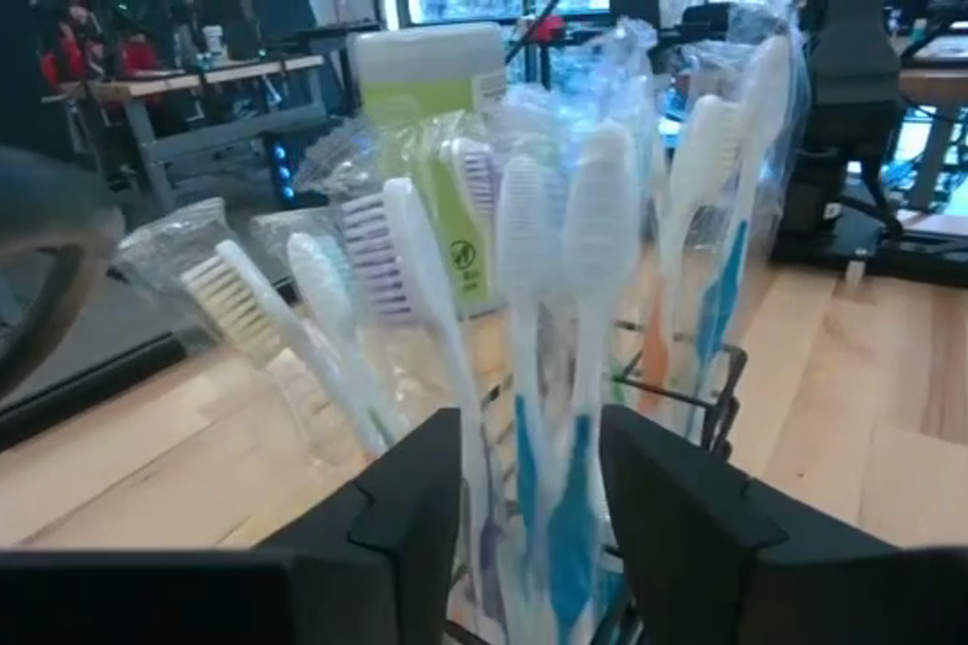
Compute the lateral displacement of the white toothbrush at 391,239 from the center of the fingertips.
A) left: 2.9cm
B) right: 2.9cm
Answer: A
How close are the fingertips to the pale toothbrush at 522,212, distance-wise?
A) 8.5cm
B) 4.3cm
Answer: B
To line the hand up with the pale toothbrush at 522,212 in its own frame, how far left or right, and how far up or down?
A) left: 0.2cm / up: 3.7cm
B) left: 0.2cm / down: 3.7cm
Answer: A
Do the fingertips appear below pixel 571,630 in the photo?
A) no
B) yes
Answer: A
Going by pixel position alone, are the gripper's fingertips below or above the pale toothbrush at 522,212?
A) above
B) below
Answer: B
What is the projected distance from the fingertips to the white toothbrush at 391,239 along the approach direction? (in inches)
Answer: 0.7in.
